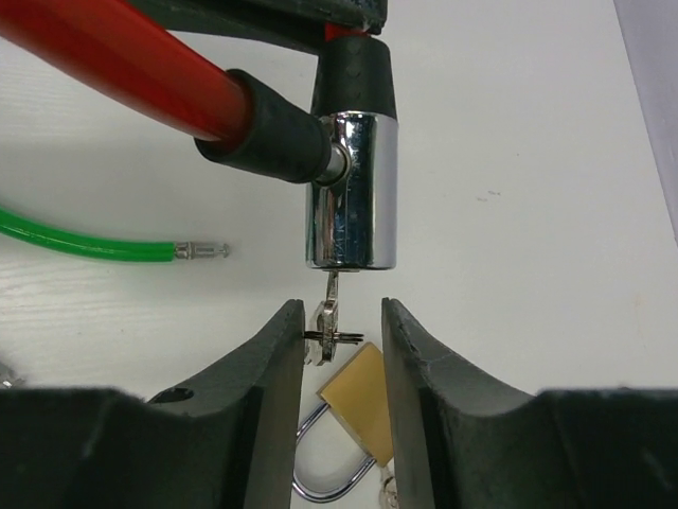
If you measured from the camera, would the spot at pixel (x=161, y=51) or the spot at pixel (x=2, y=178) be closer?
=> The spot at pixel (x=161, y=51) is in front.
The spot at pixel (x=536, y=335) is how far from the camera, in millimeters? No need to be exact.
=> That's 385 millimeters.
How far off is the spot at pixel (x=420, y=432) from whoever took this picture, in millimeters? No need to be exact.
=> The spot at pixel (x=420, y=432) sits about 66 millimeters away.
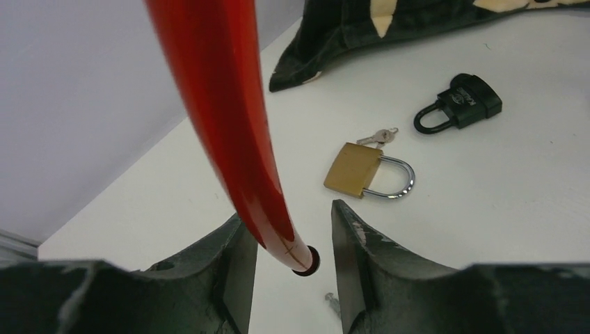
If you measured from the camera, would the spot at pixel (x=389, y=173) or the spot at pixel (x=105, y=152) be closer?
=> The spot at pixel (x=389, y=173) is in front.
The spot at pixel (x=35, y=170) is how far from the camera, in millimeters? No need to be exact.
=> That's 528 millimeters.
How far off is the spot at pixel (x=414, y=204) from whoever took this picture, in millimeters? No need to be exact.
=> The spot at pixel (x=414, y=204) sits about 323 millimeters away.
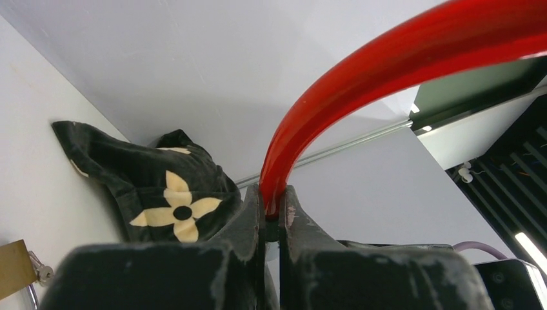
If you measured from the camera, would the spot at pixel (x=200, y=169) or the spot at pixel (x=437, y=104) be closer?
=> The spot at pixel (x=200, y=169) is in front.
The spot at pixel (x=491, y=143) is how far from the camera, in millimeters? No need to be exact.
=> That's 2126 millimeters.
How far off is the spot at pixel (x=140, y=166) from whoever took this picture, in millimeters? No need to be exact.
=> The spot at pixel (x=140, y=166) sits about 524 millimeters away.
